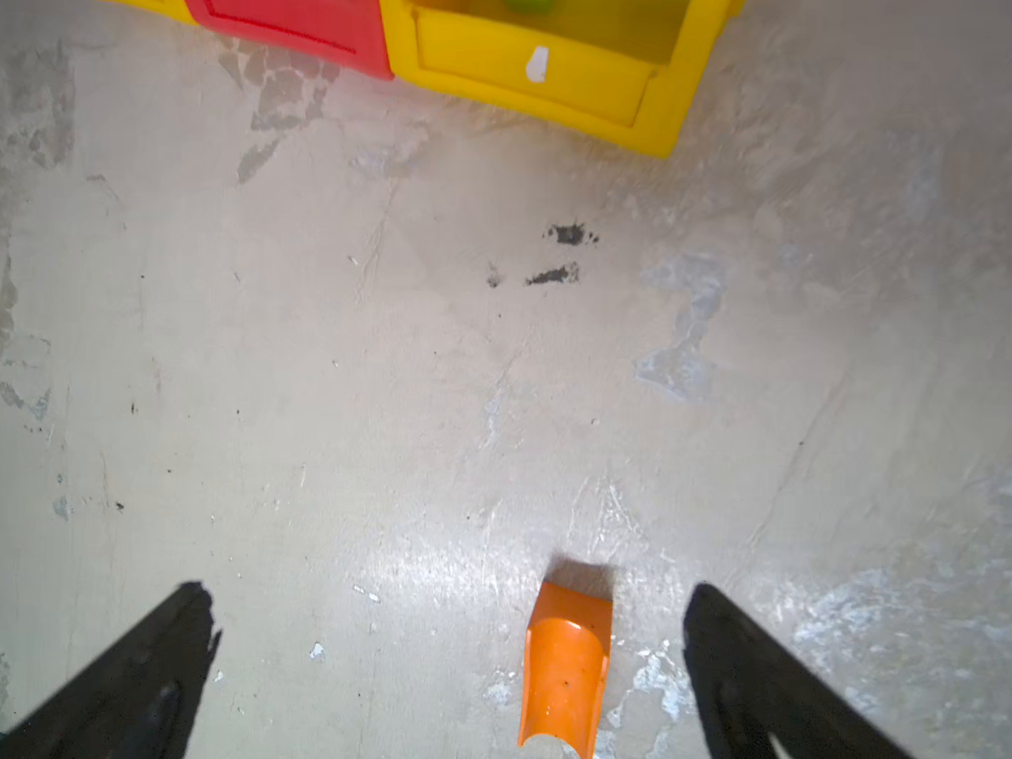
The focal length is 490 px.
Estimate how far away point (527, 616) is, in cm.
22.9
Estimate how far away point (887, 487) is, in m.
0.178
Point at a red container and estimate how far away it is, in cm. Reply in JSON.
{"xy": [320, 20], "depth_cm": 21.3}
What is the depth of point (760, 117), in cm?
18.8
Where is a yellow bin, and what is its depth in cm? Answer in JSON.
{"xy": [596, 64], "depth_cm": 16.7}
